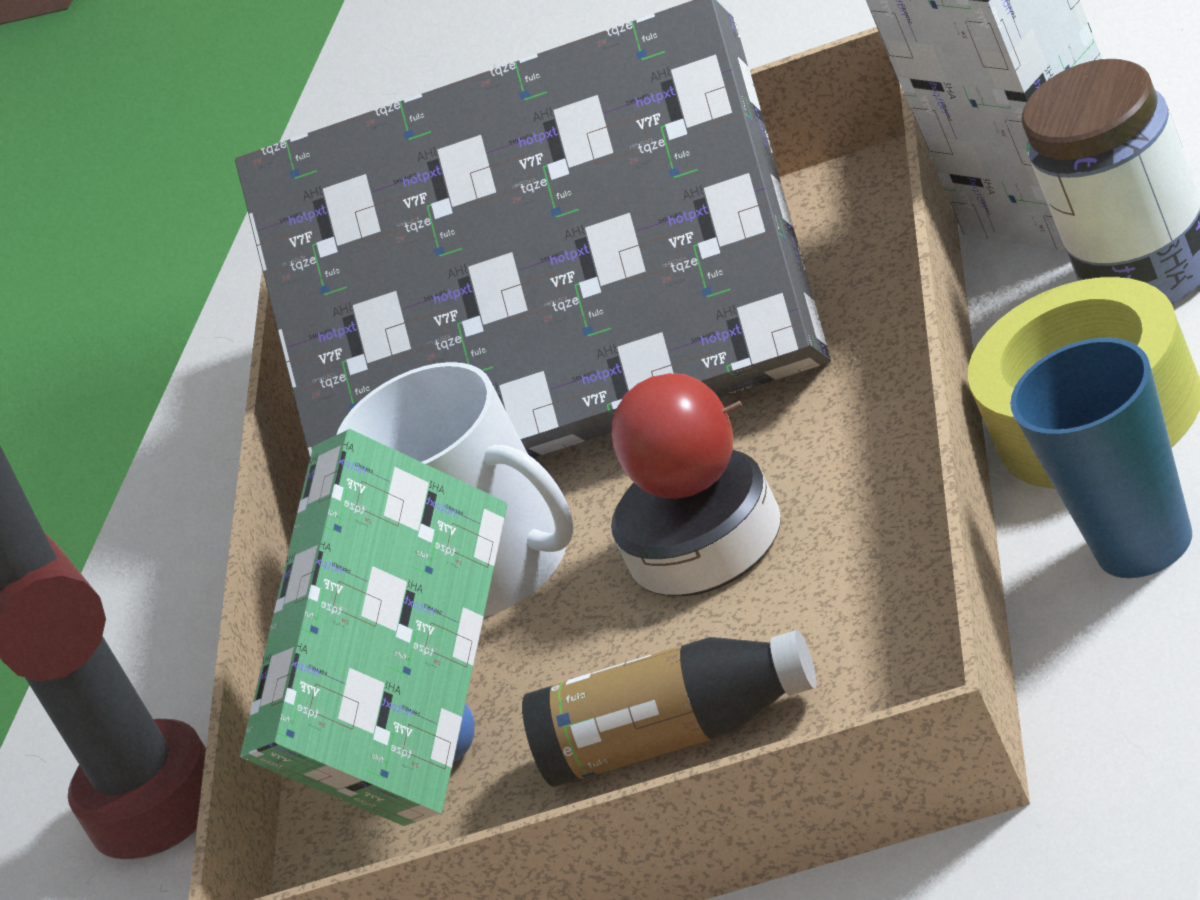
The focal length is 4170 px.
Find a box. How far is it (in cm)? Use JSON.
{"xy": [542, 234], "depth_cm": 228.0}
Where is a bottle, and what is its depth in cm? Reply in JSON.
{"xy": [660, 703], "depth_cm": 204.2}
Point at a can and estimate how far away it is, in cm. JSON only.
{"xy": [698, 531], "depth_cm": 214.6}
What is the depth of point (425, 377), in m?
2.235
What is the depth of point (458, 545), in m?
2.088
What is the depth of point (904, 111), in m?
2.310
